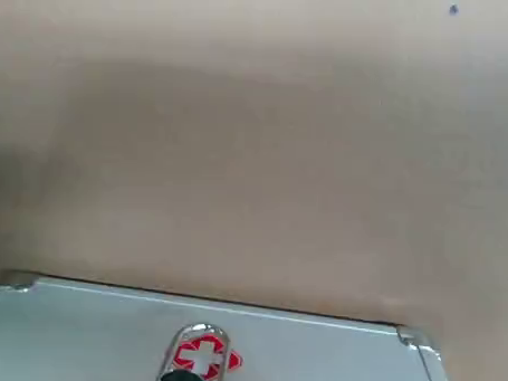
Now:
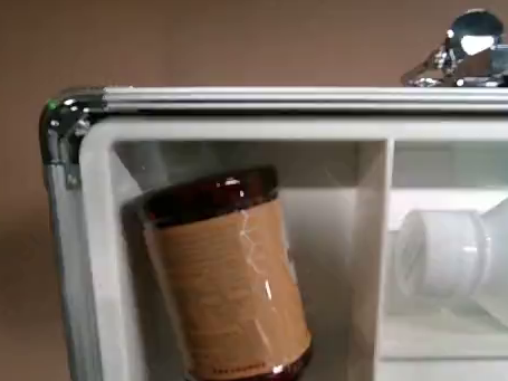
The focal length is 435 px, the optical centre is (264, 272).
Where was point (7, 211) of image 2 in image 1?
out of view
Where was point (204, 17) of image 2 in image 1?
[49, 187]
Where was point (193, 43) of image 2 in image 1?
[41, 207]
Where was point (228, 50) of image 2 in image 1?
[72, 217]
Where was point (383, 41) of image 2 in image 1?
[215, 230]
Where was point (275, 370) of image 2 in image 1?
out of view
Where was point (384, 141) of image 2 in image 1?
out of view
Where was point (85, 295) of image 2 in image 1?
out of view
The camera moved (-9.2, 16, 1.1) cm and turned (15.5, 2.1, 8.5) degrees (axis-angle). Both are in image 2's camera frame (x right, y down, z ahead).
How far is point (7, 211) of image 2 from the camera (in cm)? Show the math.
Same point in image 1: out of view, so can't triangulate
Estimated depth: about 23.2 cm
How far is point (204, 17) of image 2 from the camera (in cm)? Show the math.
Same point in image 1: (49, 187)
Lens distortion: small
Corrected for the turn = (49, 187) rotated by (-15.5, -2.1, -8.5) degrees = (29, 339)
Disparity in y = 339 - 17 = 322 px
Pixels from centre = 339 - 272 = 67 px
Depth = (focal length * move down - pixels from centre * move ahead) / disparity = (435 * 16 - 67 * 1.1) / 322 = (6960 - 73.7) / 322 = 6886.3 / 322 = 21.4 cm
